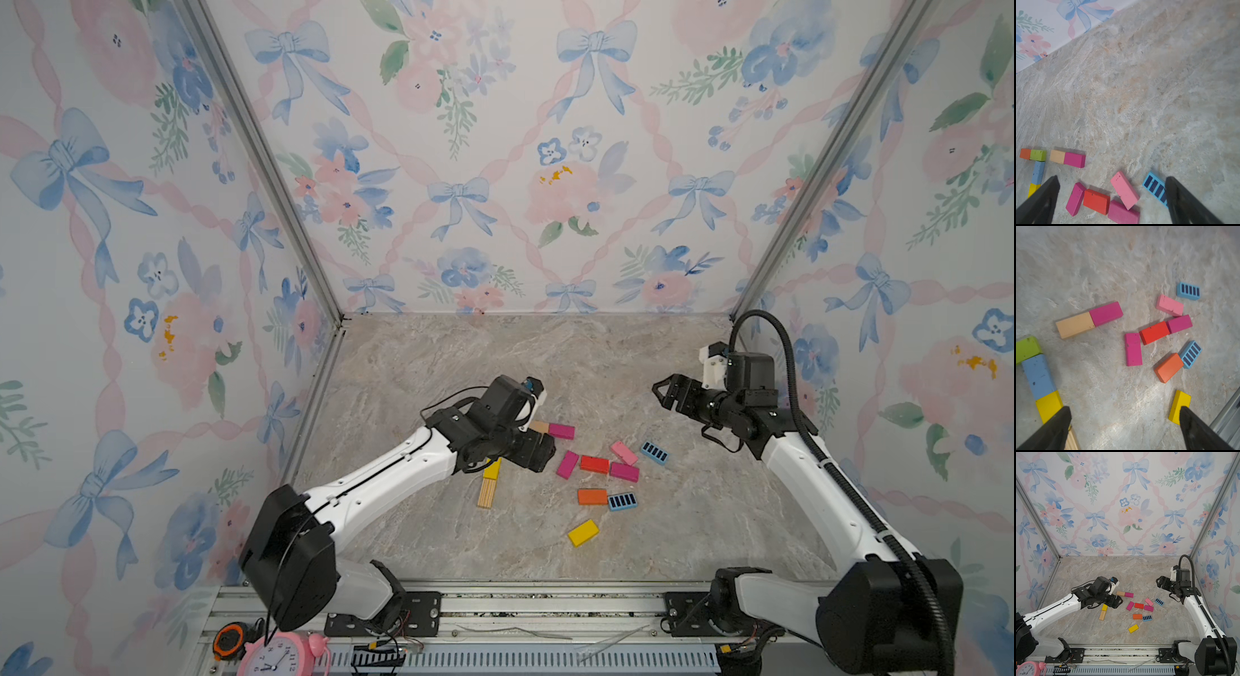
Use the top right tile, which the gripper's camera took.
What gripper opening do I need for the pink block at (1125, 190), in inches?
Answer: 1.3 inches
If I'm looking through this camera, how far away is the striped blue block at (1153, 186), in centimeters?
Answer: 23.3 centimeters
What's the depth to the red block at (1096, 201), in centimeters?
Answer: 27.6 centimeters
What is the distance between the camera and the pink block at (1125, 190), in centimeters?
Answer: 25.4 centimeters
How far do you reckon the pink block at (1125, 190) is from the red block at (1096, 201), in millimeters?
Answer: 73 millimeters
